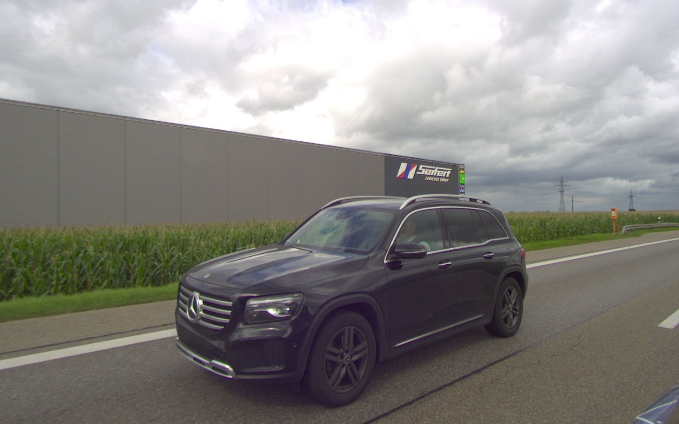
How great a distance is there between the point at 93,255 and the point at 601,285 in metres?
12.1

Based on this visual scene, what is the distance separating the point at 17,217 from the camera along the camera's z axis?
144ft

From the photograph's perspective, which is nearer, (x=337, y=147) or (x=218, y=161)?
(x=218, y=161)

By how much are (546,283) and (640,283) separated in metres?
2.06

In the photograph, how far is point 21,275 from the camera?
9941mm

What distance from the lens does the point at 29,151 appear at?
44683mm

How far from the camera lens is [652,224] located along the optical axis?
139 ft

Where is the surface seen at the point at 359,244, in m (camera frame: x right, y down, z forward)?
(0.26, 0.42, 5.70)

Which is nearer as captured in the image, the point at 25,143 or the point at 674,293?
the point at 674,293

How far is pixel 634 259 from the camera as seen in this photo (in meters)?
13.7

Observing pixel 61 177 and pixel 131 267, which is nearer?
pixel 131 267

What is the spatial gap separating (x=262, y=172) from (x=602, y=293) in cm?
6116

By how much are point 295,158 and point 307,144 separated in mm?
3871

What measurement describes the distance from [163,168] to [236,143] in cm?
1216

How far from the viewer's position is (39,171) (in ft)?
149

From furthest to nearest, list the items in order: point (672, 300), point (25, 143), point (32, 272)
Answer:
point (25, 143)
point (32, 272)
point (672, 300)

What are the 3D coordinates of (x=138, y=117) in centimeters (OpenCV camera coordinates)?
(-2629, -1184, 5305)

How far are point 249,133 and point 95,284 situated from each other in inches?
2189

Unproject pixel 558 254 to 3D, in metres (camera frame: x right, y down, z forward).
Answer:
(7.61, 1.43, 15.22)

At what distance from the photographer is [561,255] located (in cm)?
1509

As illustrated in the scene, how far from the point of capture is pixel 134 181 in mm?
52598

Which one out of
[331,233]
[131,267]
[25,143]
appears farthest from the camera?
[25,143]

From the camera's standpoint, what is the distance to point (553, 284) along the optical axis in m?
8.86
